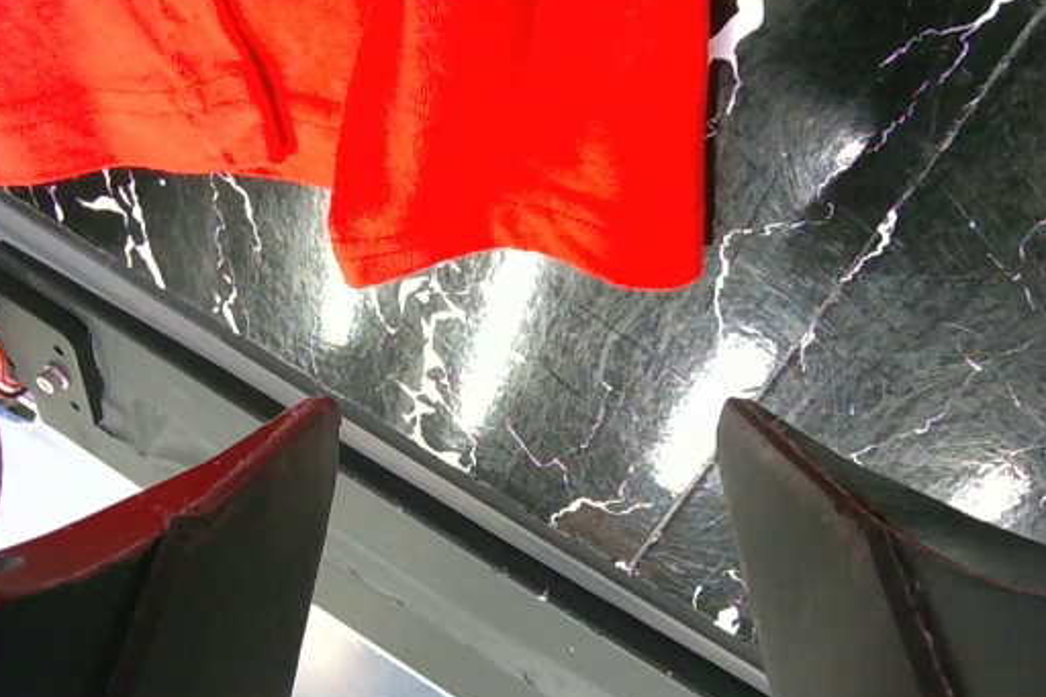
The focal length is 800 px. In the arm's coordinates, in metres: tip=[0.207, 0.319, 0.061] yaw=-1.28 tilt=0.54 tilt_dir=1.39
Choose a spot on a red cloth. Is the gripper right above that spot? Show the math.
Red cloth: pixel (434, 15)
Where the gripper would land: (634, 274)
Error right in the picture ~ -0.034 m
Error up in the picture ~ 0.061 m
Picture right, in the arm's axes = (cos(yaw), sin(yaw)) = (cos(-1.28), sin(-1.28)) = (0.287, -0.958)
Picture up, in the arm's axes = (-sin(yaw), cos(yaw)) = (0.958, 0.287)
Move = error right * picture right + error up * picture up = -0.034 * (0.287, -0.958) + 0.061 * (0.958, 0.287) = (0.049, 0.050) m
Target = tip + move = (0.207, 0.319) + (0.049, 0.050) = (0.256, 0.369) m
Distance to move = sqrt(0.049**2 + 0.050**2) = 0.070 m
Lined up (within 0.02 m)? 0.070 >= 0.02, so no
